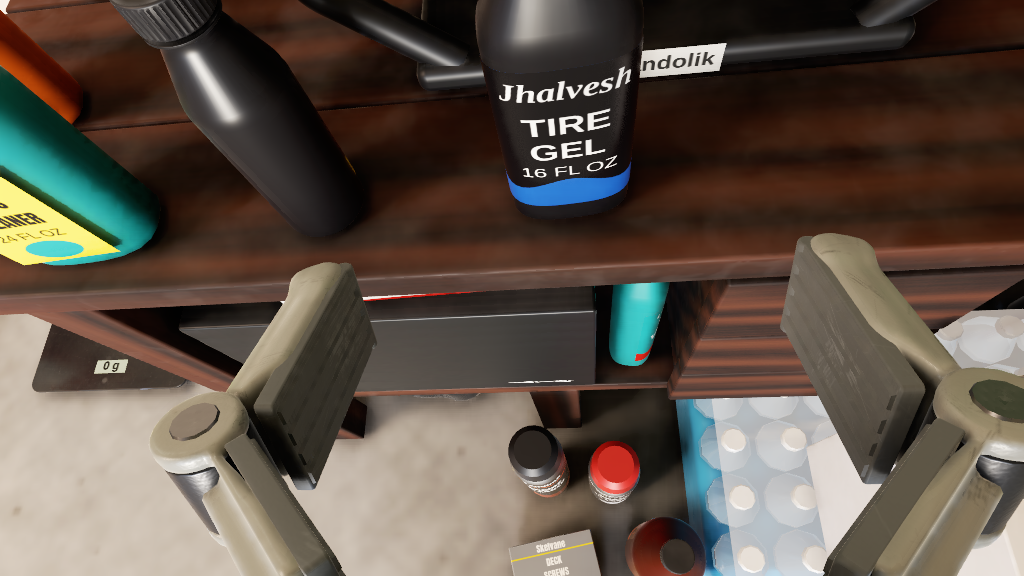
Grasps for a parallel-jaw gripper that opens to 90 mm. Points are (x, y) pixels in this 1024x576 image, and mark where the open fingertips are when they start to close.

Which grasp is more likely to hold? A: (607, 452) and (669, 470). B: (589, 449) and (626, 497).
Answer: B

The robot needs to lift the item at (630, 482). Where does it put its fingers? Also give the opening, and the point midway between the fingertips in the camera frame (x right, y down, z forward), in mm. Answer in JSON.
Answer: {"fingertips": [[584, 458], [644, 478]], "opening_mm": 77, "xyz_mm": [128, 226, 735]}

